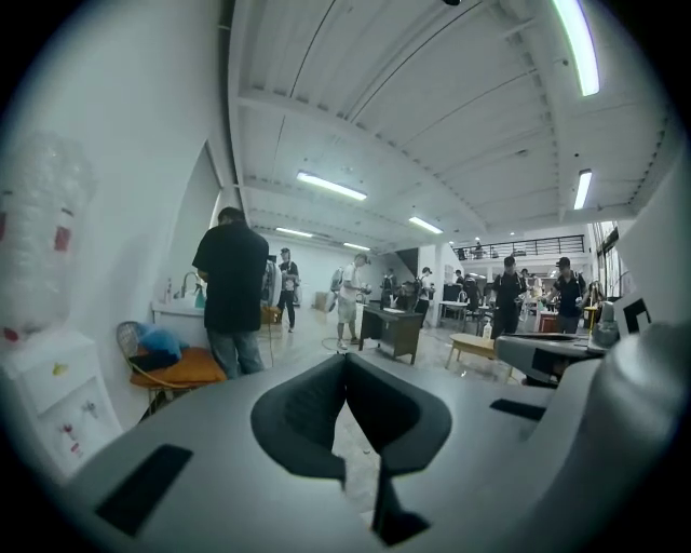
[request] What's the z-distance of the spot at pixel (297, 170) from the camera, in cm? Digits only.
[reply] 270.4
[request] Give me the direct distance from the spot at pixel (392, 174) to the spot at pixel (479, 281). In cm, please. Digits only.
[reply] 457.8
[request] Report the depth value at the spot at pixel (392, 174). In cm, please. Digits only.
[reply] 257.5
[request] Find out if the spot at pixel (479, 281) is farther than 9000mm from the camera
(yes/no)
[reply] no
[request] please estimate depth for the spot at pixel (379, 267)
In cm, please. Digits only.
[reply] 624.2
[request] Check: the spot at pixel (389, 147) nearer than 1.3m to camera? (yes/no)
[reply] no
